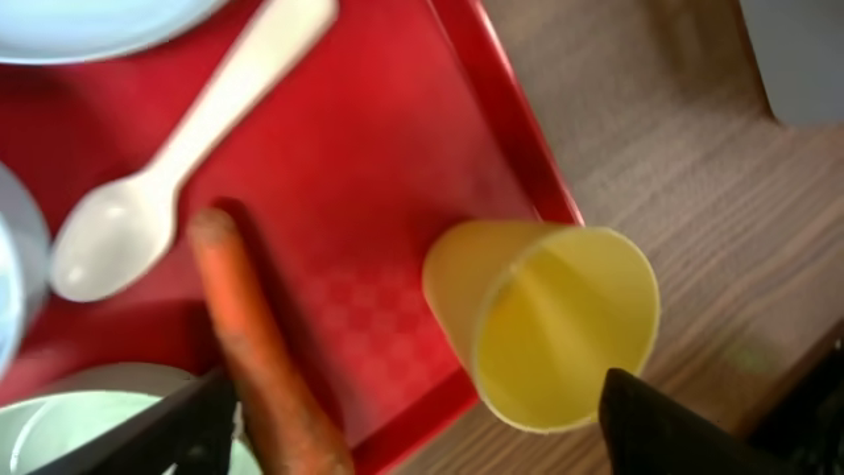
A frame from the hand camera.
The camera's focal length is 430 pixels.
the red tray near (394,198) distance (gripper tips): 5 inches
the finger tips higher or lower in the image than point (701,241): lower
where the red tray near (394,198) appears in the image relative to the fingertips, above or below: above
